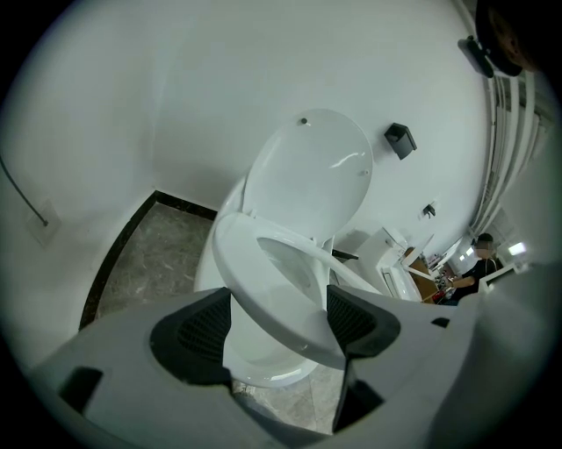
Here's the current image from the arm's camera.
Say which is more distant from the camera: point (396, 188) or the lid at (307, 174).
Point (396, 188) is further away.
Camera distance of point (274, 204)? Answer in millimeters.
I'd estimate 402 millimeters.
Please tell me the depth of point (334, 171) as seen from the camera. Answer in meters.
That's 0.369 meters.
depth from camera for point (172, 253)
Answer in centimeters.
Looks like 55.4 centimeters.
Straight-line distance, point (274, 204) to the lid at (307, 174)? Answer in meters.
Around 0.133 meters, point to point.
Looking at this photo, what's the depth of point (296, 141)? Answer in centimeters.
Point (296, 141) sits about 31.5 centimeters away.
